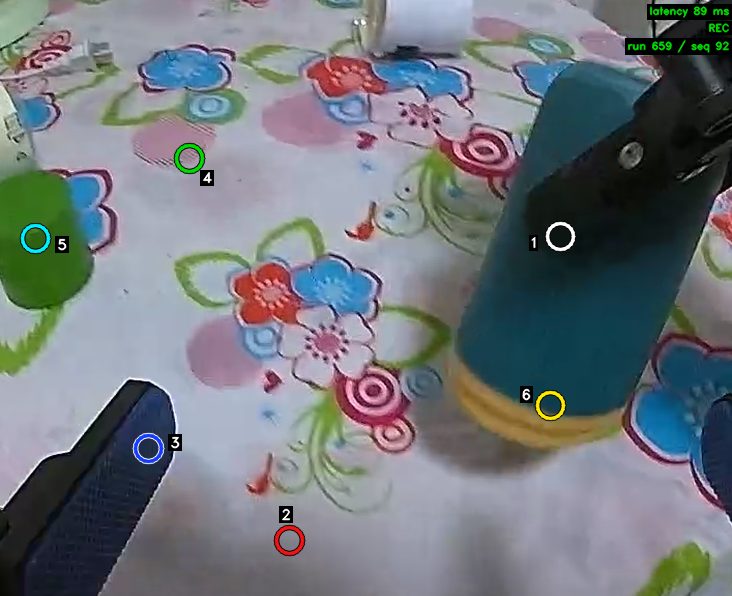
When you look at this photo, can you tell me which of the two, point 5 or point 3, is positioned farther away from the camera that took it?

My answer is point 5.

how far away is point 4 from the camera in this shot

I'd say 36.4 cm.

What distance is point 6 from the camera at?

Depth: 17.5 cm.

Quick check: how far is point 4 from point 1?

approx 27.0 cm

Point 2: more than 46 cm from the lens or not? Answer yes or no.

No

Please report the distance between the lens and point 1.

It's roughly 15.3 cm from the lens.

